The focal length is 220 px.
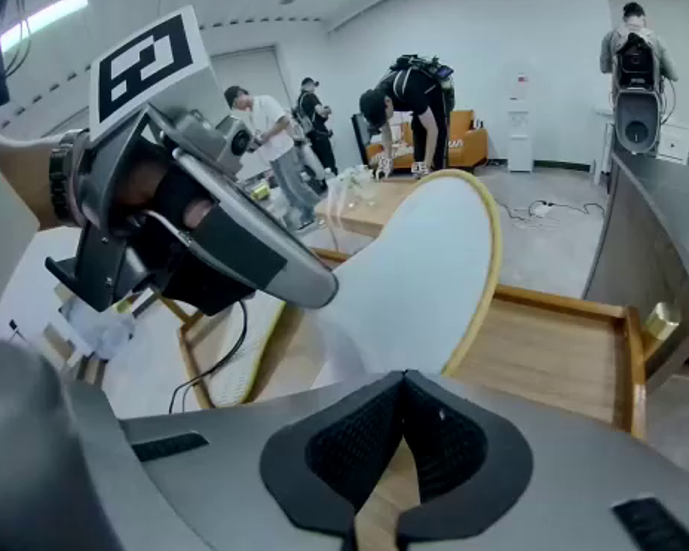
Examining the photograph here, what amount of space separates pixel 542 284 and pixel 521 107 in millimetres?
2180

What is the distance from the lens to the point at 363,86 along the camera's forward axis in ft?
10.400

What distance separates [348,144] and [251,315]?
4.259 m

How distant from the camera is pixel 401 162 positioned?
2935 mm

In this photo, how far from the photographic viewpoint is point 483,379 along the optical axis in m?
0.161

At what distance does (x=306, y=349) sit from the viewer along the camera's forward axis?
28.6 centimetres

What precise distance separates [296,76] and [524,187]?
3.768 m

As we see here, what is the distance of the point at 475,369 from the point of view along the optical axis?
6.74 inches

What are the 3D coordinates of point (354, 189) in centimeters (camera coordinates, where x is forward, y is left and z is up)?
(125.1, -4.2, 49.4)

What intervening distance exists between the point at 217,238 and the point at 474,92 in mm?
3436

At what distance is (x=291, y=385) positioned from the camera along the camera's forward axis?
256mm

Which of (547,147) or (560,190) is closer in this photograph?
(560,190)

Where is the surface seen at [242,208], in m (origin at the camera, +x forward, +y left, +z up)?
(0.103, 0.048, 0.030)

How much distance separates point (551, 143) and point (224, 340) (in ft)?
10.895

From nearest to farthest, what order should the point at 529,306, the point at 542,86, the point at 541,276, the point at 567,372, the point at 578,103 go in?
the point at 567,372
the point at 529,306
the point at 541,276
the point at 578,103
the point at 542,86

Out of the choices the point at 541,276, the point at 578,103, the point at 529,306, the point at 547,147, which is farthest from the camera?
the point at 547,147

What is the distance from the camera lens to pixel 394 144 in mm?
3082

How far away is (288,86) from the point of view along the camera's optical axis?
10.112ft

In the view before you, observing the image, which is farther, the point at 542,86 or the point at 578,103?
the point at 542,86

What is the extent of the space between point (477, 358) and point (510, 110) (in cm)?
292.6

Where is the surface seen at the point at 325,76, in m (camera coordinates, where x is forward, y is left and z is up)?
(3.199, 0.520, 3.409)

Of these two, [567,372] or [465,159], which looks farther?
[465,159]

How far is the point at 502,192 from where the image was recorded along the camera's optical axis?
5.701ft
